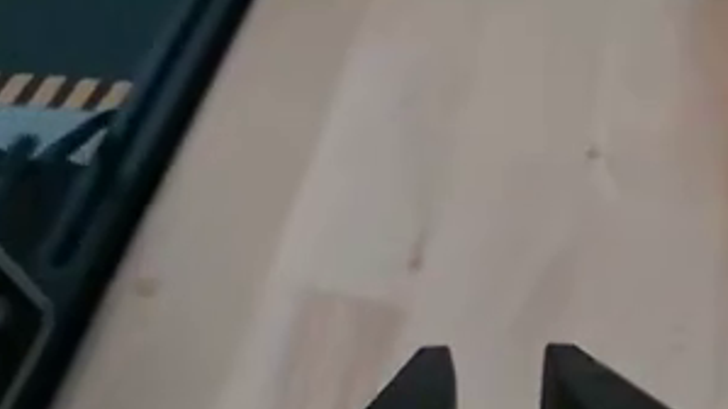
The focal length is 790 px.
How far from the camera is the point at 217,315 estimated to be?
250 mm

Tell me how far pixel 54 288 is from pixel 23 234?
20 mm

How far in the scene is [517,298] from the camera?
0.802 feet

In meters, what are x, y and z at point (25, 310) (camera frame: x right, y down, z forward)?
(-0.094, 0.030, 0.224)

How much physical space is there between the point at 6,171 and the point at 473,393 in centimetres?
15.0

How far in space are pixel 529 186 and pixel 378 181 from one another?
0.170 ft

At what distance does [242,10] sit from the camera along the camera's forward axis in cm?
33.0

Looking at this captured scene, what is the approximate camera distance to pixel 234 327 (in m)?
0.25

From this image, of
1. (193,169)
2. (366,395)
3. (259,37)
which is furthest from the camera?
(259,37)

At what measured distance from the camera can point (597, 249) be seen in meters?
0.25

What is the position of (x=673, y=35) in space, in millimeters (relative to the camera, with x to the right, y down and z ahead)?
(120, -65, 304)

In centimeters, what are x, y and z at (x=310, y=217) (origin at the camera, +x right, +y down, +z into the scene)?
(-1.8, 0.5, 26.8)

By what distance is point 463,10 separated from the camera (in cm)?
32.0

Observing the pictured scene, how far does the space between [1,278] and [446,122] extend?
0.15m

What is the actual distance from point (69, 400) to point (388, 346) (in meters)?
0.10

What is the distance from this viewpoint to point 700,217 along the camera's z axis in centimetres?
25.6

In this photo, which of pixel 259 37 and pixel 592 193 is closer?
pixel 592 193

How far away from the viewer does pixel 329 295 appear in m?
0.25

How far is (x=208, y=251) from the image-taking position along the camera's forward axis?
26.4 cm

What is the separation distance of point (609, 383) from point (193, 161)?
0.22 meters

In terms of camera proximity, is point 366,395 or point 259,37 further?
point 259,37

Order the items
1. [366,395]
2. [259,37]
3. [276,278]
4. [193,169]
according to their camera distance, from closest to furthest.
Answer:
[366,395]
[276,278]
[193,169]
[259,37]
